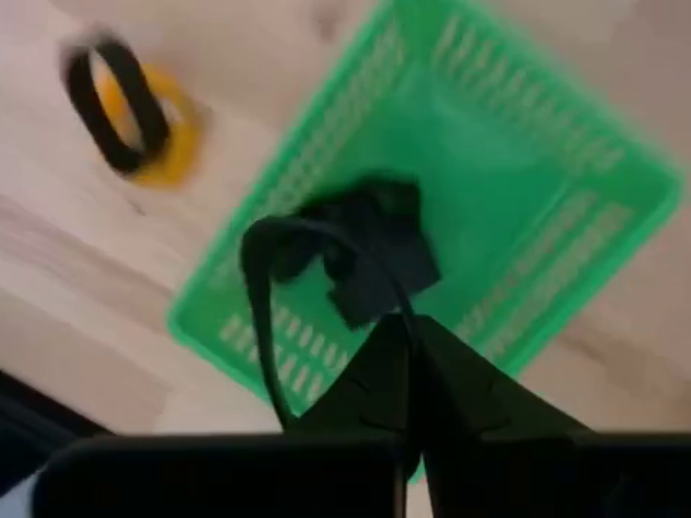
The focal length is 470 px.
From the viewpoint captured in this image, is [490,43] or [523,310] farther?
[523,310]

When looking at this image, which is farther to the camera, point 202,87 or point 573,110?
point 202,87

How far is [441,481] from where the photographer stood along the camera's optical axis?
7.9 centimetres

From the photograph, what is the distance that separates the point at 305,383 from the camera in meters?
0.224

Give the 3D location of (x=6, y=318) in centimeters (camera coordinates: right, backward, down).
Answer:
(-17.9, -25.4, 3.2)

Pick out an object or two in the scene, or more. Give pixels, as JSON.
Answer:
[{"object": "black clip", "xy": [377, 266]}]

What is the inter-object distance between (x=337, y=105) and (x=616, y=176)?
0.352 feet

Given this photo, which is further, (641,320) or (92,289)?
(92,289)

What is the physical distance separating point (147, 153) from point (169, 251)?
0.163 ft

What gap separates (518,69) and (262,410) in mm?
199

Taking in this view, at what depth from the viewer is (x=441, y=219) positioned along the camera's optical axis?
20.7 centimetres

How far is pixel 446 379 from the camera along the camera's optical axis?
0.073 m

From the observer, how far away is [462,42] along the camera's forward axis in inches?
6.14

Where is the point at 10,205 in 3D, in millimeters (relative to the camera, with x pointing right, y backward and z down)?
(-165, -237, -27)

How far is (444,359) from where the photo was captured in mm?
80

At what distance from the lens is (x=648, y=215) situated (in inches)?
5.81

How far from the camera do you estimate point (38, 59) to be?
0.709ft

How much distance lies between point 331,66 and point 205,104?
0.059 metres
